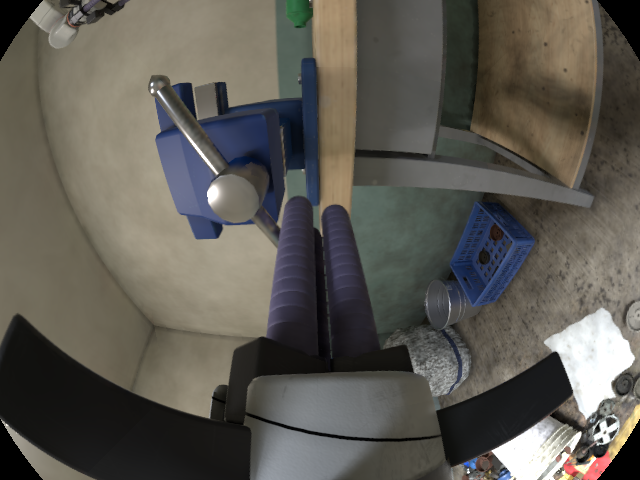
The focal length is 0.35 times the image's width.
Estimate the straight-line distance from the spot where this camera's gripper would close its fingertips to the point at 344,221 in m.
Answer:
0.030

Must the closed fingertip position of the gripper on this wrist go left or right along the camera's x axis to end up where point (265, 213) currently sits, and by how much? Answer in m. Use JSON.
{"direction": "left", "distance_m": 0.027}

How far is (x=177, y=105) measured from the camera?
0.077m

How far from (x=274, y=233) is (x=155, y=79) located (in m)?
0.109

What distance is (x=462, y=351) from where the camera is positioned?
97.1 centimetres

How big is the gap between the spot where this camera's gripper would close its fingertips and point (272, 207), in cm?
2.8

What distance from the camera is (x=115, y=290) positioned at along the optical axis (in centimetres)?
125.8

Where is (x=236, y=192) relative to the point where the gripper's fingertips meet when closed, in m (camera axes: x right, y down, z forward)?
(-0.037, -0.007, -0.040)

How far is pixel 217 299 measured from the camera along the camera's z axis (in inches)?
54.33

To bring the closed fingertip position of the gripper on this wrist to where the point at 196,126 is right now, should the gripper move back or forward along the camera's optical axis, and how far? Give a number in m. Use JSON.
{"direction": "back", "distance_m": 0.053}

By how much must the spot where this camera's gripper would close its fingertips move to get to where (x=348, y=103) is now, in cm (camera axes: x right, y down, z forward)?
(3.1, -11.5, 4.2)

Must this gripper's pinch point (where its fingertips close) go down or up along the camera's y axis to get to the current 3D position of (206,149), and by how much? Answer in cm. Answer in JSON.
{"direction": "up", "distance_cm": 2.9}

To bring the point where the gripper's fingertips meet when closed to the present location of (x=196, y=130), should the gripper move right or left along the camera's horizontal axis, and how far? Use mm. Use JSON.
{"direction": "left", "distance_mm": 57}

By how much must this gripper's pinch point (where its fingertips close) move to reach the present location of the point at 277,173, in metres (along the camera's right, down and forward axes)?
(-0.026, -0.030, 0.006)

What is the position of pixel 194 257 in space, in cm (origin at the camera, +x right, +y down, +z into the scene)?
(-72.4, 10.1, 113.2)

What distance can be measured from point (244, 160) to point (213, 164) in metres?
0.018

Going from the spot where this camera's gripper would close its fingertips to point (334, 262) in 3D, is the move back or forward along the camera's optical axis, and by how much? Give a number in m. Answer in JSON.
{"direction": "back", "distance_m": 0.047}

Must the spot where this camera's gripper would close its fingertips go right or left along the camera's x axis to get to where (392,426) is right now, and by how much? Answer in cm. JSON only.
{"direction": "right", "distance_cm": 1.7}

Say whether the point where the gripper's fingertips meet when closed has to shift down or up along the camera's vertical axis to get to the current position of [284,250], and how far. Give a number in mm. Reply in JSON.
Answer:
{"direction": "down", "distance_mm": 20}
